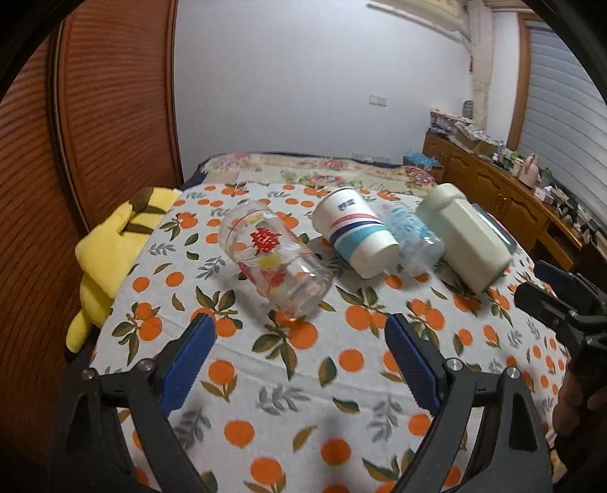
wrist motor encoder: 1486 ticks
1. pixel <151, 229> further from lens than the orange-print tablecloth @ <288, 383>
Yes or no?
yes
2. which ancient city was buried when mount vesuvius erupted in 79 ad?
pompeii
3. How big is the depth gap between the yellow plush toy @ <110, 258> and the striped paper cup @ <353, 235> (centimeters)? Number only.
9.9
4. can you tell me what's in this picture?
a few cups and containers are lying on a cloth with an orange fruit print, with dark gripper parts in front and a yellow plush thing off to the left.
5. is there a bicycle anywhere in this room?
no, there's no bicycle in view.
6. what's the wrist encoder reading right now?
1486 ticks
